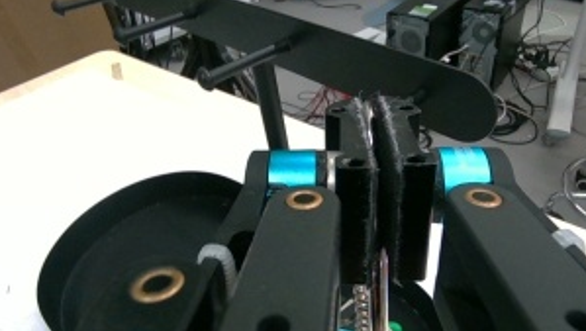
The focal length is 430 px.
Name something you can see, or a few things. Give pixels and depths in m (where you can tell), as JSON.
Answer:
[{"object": "ring", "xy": [375, 314]}, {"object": "black peg bar", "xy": [312, 42], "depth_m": 0.169}]

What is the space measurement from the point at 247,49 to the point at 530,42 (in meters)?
2.090

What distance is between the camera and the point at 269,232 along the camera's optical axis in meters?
0.067

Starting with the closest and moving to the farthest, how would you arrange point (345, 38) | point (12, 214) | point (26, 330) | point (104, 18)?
point (345, 38), point (26, 330), point (12, 214), point (104, 18)

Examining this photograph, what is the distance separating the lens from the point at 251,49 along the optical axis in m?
0.195

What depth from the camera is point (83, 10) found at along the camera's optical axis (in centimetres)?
177.0

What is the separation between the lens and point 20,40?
5.513ft

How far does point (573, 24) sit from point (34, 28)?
2.399 metres

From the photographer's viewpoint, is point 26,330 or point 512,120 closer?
point 26,330

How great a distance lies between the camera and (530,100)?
1527 millimetres

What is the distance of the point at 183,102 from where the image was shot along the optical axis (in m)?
0.534

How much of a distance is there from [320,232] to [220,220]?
0.299m

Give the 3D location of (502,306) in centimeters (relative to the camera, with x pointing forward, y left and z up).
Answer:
(5.4, -2.8, -1.9)

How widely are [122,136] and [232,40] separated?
0.319 metres

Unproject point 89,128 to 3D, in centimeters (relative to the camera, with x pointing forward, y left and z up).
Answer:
(50.4, 22.8, 4.2)

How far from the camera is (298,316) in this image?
2.01 inches

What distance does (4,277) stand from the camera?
1.136ft

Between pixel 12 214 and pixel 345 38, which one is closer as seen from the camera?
pixel 345 38
